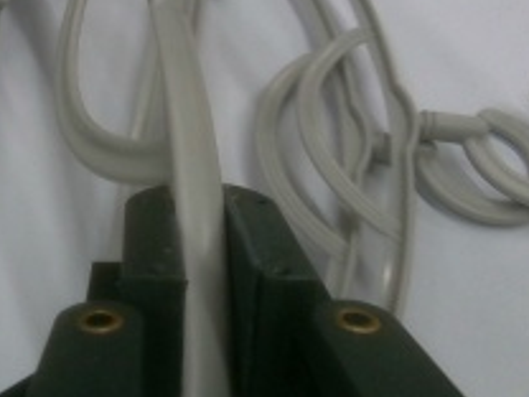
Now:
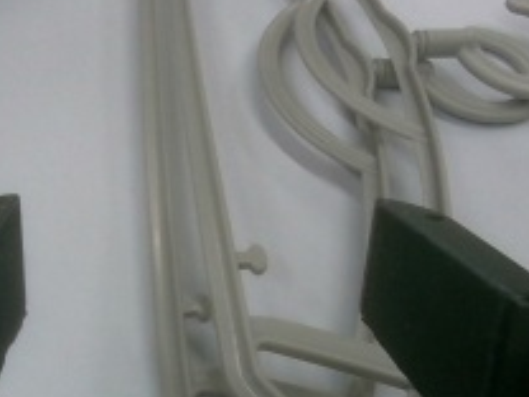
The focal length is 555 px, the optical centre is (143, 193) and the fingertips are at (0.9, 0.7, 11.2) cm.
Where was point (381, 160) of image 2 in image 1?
[351, 248]
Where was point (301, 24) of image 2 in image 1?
[308, 81]
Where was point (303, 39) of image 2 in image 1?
[305, 100]
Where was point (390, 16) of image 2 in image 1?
[402, 89]
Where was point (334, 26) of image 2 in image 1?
[345, 86]
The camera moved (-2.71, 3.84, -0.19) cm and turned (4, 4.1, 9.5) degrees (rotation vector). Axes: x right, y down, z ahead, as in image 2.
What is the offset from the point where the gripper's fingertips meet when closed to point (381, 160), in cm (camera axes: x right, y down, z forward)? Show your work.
In image 1: (351, 248)
Lens distortion: small
Without the rotation = (351, 248) rotated by (-4, -4.1, -9.5) degrees = (317, 254)
Shift in y = 254 − 160 = 94 px
Pixels from centre = 254 − 193 = 61 px
Depth = (focal length × move down − pixels from centre × move ahead) / shift = (555 × 3.84 − 61 × (-0.19)) / 94 = (2131.2 − (-11.59)) / 94 = 2142.79 / 94 = 22.8 cm
Right of the camera = (x − centre x) × depth / focal length = (381 − 143) × 22.8 / 555 = 9.8 cm
Down from the camera = (y − centre y) × depth / focal length = (160 − 193) × 22.8 / 555 = -1.4 cm
From the fingertips = (right, down, depth) − fingertips = (9.8, -1.4, 22.8) − (0.9, 0.7, 11.2) = (8.9, -2.1, 11.6) cm
If I closed now, would that point be between the fingertips? no
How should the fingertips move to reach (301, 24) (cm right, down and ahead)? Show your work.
In image 1: (308, 81)
Lens distortion: small
Without the rotation = (308, 81) rotated by (-4, -4.1, -9.5) degrees = (247, 101)
Shift in y = 101 − 24 = 77 px
Pixels from centre = 101 − 193 = -92 px
Depth = (focal length × move down − pixels from centre × move ahead) / shift = (555 × 3.84 − (-92) × (-0.19)) / 77 = (2131.2 − 17.48) / 77 = 2113.72 / 77 = 27.5 cm
Right of the camera = (x − centre x) × depth / focal length = (301 − 143) × 27.5 / 555 = 7.8 cm
Down from the camera = (y − centre y) × depth / focal length = (24 − 193) × 27.5 / 555 = -8.4 cm
From the fingertips = (right, down, depth) − fingertips = (7.8, -8.4, 27.5) − (0.9, 0.7, 11.2) = (6.9, -9.1, 16.3) cm
If I closed now, would that point be between the fingertips? no
